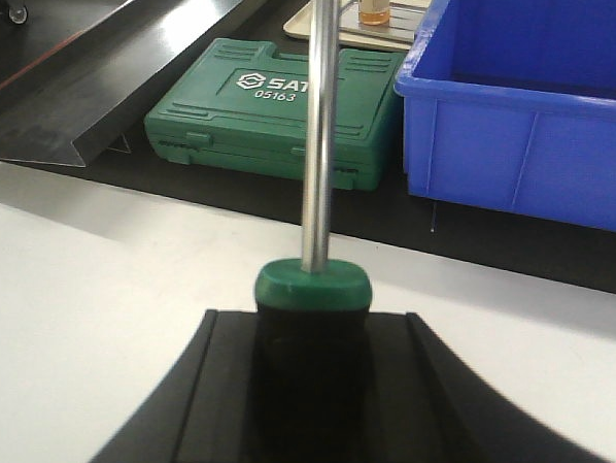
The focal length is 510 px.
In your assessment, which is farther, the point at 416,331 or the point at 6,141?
the point at 6,141

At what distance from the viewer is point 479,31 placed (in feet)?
2.610

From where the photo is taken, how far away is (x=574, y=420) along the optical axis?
0.487m

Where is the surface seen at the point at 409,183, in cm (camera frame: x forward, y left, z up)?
(64.8, -13.0, 6.2)

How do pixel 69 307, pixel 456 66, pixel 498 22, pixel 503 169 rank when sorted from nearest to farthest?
pixel 503 169
pixel 69 307
pixel 498 22
pixel 456 66

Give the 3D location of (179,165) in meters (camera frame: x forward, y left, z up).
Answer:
(0.759, 0.192, 0.099)

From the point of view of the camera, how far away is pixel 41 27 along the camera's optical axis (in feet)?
4.613

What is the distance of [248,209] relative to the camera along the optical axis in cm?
71.8

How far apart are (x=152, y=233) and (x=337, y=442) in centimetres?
65.0

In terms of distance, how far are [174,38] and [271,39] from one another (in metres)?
0.193

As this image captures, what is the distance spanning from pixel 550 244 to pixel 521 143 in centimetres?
13.6

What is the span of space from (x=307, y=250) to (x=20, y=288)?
668 millimetres

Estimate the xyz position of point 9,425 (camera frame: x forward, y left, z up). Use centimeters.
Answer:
(53.3, 30.5, -19.8)

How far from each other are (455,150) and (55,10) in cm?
139.6

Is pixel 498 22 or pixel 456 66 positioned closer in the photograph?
pixel 498 22

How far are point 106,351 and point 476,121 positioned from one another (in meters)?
0.483

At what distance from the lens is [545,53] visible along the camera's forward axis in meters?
0.780

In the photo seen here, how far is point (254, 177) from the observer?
2.368ft

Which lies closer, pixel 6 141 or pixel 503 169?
pixel 503 169

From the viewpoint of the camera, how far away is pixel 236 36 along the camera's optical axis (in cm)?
99.6

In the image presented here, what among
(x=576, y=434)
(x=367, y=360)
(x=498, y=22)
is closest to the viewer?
(x=367, y=360)

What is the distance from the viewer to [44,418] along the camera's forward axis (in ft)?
1.756

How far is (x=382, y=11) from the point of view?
0.987 metres
